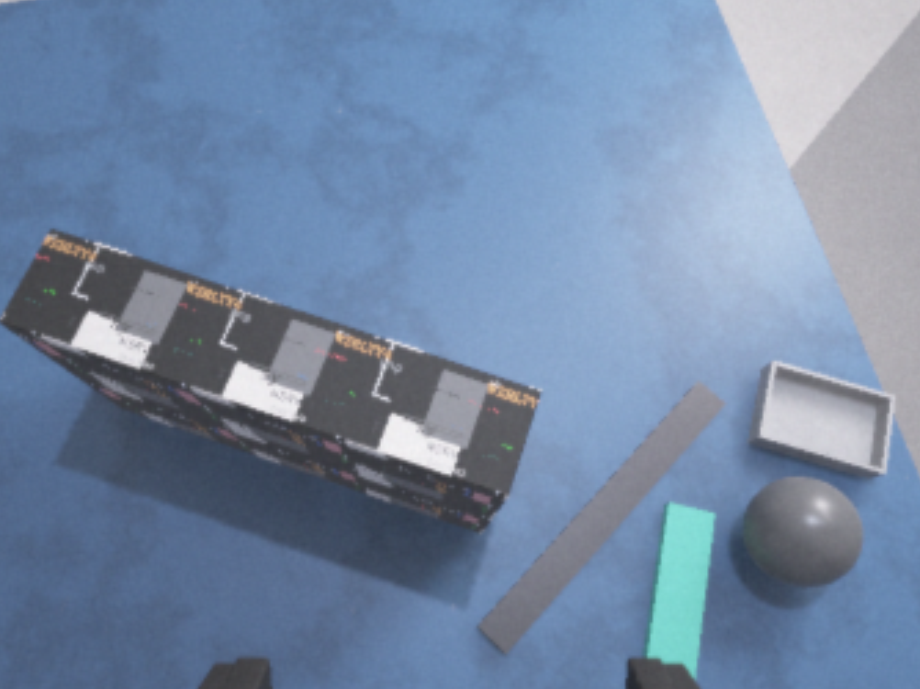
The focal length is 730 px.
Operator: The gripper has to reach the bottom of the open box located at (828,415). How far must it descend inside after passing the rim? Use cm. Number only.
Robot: 1.3
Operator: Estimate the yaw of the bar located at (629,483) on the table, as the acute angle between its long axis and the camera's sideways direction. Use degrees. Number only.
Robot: 47
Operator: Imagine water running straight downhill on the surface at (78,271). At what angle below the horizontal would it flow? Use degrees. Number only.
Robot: 0
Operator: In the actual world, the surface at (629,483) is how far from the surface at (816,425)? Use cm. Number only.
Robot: 11.9
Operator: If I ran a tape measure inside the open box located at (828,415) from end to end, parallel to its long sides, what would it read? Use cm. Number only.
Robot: 6.7
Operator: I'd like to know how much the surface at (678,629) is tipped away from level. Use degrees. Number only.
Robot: 0
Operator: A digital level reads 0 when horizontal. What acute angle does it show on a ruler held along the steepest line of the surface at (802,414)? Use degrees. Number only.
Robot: 0
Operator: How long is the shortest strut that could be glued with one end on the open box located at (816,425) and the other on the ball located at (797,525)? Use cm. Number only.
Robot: 2.3
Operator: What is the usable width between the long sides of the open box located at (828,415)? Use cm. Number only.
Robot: 4.3
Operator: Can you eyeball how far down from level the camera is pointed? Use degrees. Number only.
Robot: 69
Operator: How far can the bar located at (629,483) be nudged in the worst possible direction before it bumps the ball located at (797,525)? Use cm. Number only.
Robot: 4.3
